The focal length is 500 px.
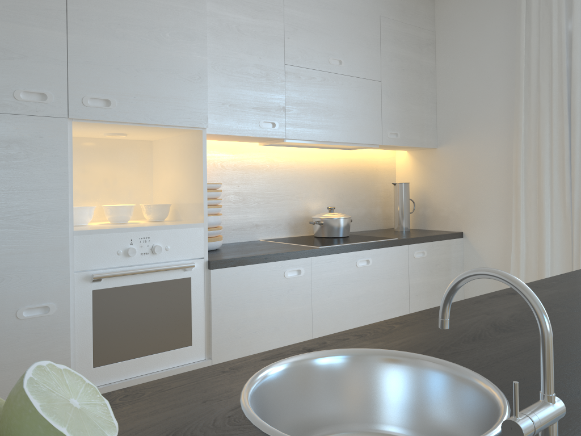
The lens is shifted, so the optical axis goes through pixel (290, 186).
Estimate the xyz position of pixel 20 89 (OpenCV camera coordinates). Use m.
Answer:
(-0.97, -0.35, 1.80)

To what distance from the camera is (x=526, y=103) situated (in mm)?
3097

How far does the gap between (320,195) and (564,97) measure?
5.25 feet

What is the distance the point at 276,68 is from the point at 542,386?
2.39 meters

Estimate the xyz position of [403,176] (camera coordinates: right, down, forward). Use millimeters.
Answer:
(880, -74, 3922)

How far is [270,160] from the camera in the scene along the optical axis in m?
3.22

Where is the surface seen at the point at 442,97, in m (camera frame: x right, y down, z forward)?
(1.10, -0.64, 3.64)

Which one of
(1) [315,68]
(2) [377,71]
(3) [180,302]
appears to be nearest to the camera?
(3) [180,302]

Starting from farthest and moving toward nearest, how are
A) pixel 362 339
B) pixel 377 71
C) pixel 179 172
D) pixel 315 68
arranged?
pixel 377 71 → pixel 315 68 → pixel 179 172 → pixel 362 339

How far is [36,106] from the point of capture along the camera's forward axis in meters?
1.83

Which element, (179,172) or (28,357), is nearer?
(28,357)

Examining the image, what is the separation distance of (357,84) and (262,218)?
1.03 meters

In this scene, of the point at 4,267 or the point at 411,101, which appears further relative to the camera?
the point at 411,101

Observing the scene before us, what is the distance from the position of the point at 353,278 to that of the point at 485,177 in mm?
1242

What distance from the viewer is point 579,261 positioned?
2.80 m

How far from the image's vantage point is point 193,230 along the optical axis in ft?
7.35

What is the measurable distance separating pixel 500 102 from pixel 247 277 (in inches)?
81.3

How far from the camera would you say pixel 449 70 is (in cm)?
359

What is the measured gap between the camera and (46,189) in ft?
6.07

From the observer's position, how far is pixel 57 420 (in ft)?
1.04

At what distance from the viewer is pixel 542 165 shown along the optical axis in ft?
9.81

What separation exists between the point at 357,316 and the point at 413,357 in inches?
77.3

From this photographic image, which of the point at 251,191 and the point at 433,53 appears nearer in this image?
the point at 251,191
